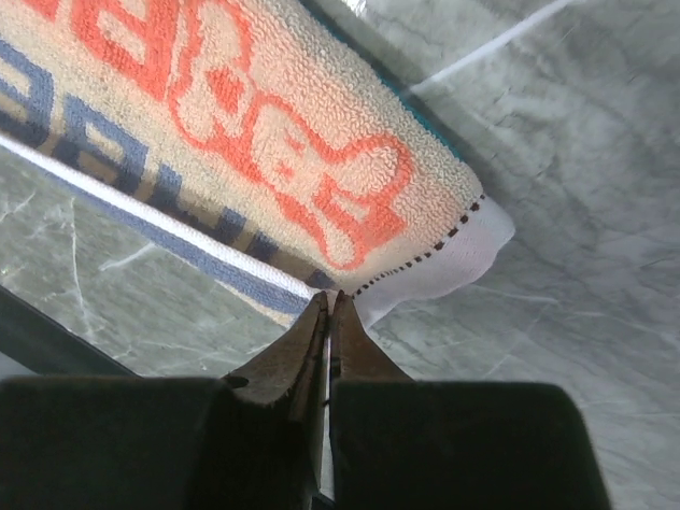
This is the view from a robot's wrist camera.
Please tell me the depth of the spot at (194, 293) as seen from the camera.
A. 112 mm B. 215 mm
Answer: B
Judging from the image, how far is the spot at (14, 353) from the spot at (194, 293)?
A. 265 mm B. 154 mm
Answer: A
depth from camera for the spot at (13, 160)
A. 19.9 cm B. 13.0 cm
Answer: A
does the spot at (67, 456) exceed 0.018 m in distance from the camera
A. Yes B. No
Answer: A
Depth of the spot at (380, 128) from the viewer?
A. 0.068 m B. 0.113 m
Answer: B
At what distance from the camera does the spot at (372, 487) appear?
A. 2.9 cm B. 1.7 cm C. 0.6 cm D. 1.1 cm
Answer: A
